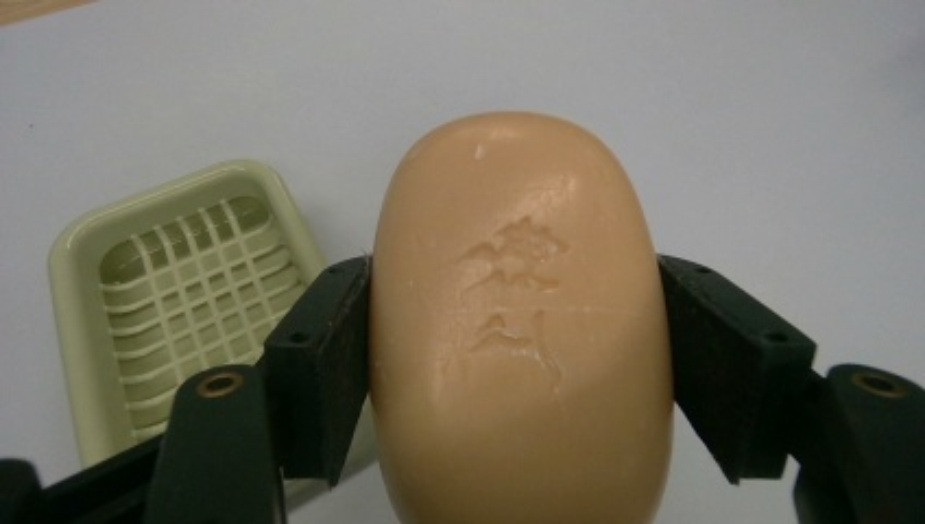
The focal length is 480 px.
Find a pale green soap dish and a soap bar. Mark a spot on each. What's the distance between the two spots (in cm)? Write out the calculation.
Pale green soap dish: pixel (184, 267), depth: about 18.3 cm
Soap bar: pixel (522, 356), depth: about 7.3 cm
Gap in the image plane: about 11.8 cm
Depth gap = 18.3 - 7.3 = 11.0 cm
Distance = sqrt(gap in the image plane^2 + depth gap^2) = sqrt(11.8^2 + 11.0^2) = 16.1 cm
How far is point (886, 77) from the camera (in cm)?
27.3
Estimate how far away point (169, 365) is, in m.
0.164
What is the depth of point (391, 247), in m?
0.083
